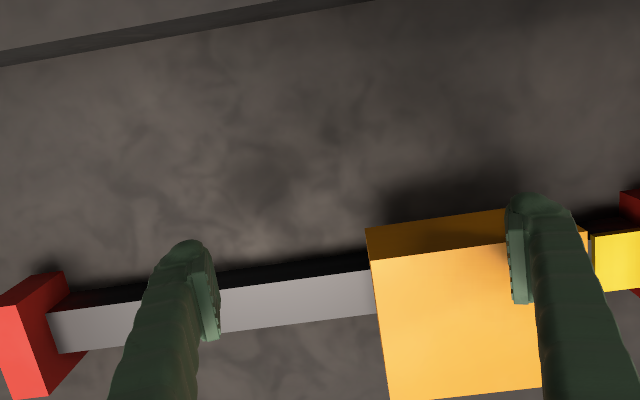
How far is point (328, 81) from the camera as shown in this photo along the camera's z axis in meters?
0.28

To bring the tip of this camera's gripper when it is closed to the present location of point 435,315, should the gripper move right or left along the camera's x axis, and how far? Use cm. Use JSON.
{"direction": "right", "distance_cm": 4.1}

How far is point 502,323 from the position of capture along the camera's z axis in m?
0.24

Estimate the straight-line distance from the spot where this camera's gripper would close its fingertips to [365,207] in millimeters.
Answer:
78

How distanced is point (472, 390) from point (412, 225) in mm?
93

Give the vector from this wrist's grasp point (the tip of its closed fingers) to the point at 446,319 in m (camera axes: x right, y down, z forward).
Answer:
(0.046, 0.033, 0.005)

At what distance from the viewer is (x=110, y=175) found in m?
0.30

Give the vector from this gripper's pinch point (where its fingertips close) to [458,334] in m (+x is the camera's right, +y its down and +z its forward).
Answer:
(0.053, 0.042, 0.007)

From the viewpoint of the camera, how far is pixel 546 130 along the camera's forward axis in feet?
0.94

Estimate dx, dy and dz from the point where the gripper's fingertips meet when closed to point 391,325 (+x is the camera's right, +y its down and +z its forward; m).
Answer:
(0.019, 0.037, 0.007)

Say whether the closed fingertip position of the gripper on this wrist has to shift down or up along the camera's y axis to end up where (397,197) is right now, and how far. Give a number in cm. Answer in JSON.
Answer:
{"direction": "up", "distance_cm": 2.9}

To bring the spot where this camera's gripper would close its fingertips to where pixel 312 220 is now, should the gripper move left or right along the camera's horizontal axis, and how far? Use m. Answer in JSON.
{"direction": "left", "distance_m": 0.023}

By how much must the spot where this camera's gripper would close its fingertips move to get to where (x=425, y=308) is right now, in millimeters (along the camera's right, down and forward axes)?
(35, 27, 3)

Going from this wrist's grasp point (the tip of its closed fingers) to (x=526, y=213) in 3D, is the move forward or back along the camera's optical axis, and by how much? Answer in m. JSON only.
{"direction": "back", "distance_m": 0.033}

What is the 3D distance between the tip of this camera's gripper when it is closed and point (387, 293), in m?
0.03

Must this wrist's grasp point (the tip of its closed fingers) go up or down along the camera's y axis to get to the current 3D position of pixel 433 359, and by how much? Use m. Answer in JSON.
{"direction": "down", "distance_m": 0.056}

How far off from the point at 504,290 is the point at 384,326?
0.205 feet

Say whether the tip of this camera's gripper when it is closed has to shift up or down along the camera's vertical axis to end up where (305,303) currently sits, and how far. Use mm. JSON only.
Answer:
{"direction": "down", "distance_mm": 38}

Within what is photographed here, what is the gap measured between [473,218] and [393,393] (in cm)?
10.6

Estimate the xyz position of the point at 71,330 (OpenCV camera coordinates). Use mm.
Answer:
(-162, 85, 303)
